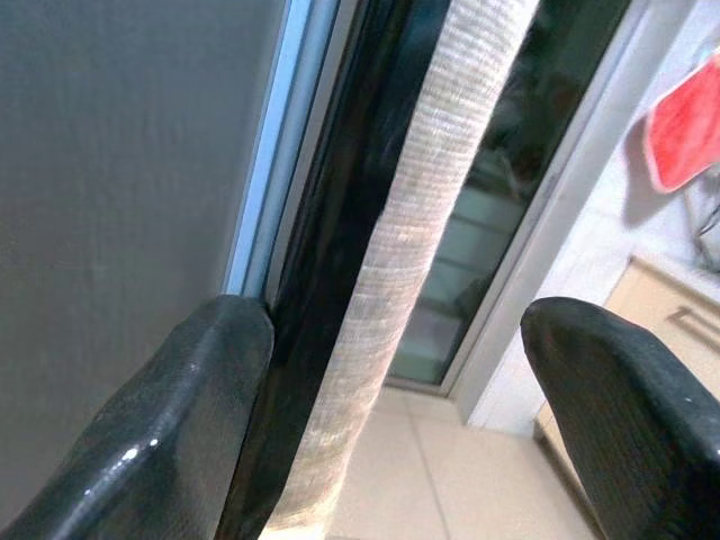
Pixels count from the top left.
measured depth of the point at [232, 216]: 0.089 meters
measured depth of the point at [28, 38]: 0.071 meters
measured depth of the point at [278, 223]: 0.086 meters
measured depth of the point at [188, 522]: 0.067 meters
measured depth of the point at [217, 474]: 0.076 meters
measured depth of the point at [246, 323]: 0.087 meters
